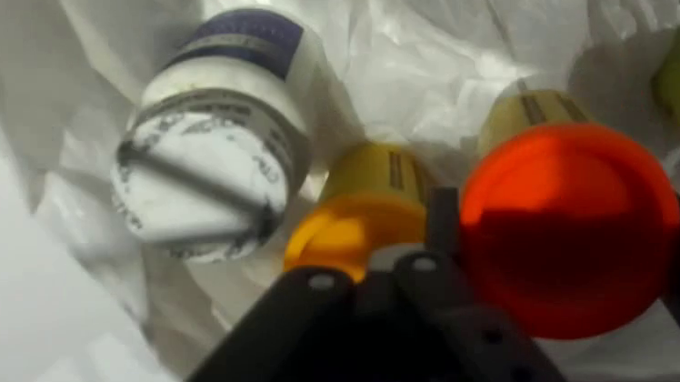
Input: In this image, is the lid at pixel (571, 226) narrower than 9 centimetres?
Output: Yes.
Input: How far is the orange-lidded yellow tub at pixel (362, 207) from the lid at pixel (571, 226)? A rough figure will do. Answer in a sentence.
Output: In the real scene, the orange-lidded yellow tub at pixel (362, 207) and the lid at pixel (571, 226) are separated by 7 centimetres, point to point.
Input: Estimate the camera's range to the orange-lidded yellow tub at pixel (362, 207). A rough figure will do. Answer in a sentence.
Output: Relative to the camera, the orange-lidded yellow tub at pixel (362, 207) sits at a depth of 19 centimetres.
